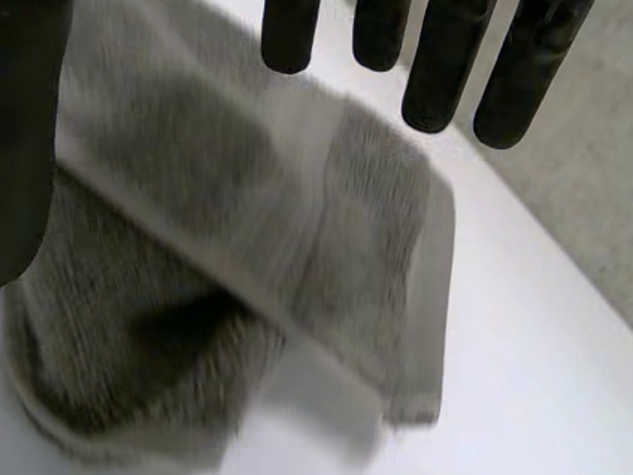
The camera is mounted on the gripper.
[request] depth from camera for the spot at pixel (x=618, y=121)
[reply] 578 millimetres
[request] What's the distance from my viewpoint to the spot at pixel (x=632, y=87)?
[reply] 567 millimetres
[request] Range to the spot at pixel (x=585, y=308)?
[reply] 561 millimetres
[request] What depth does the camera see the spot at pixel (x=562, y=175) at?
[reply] 613 millimetres
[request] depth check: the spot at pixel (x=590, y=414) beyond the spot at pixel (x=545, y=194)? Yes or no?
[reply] no
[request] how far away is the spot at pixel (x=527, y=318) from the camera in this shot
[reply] 451 millimetres
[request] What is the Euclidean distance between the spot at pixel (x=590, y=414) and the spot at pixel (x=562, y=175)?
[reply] 282 millimetres
